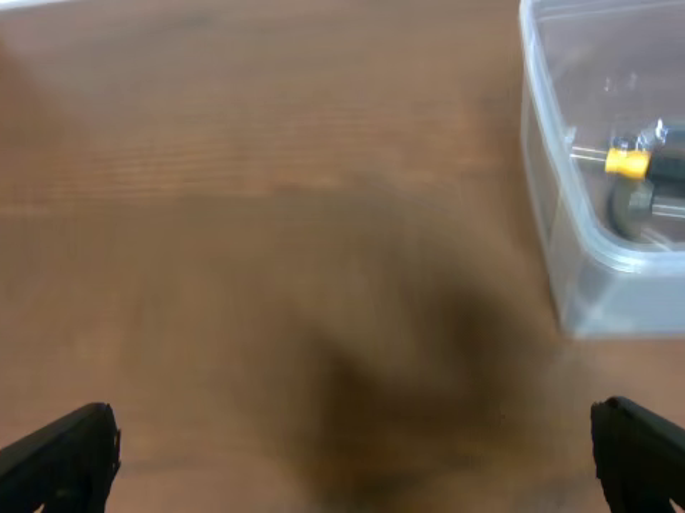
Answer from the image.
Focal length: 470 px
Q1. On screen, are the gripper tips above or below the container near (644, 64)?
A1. The gripper tips appear below the container near (644, 64) in the camera image.

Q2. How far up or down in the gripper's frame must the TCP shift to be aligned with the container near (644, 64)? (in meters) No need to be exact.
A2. It's 0.05 m up.

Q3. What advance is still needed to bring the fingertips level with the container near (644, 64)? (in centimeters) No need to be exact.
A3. Approx. 31 cm.

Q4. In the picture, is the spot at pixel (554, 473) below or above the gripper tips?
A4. The spot at pixel (554, 473) appears below the gripper tips in the picture.

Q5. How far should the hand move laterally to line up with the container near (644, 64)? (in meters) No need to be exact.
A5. I'd say 0.21 m right.

